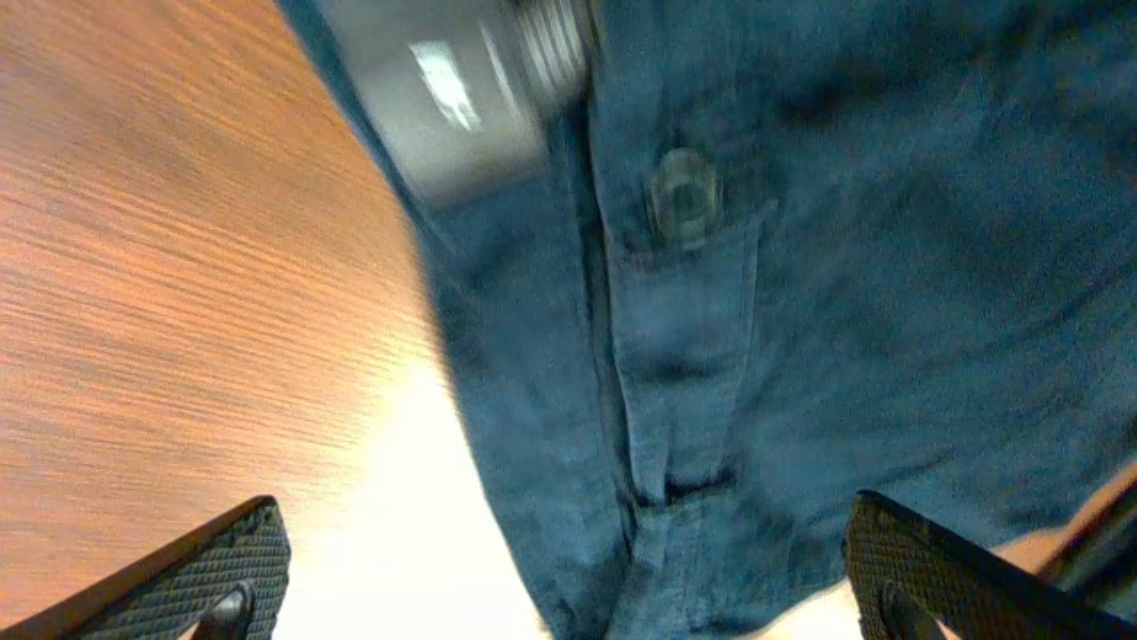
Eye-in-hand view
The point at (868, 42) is 0.0 inches above the table.
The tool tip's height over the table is 2.5 inches.
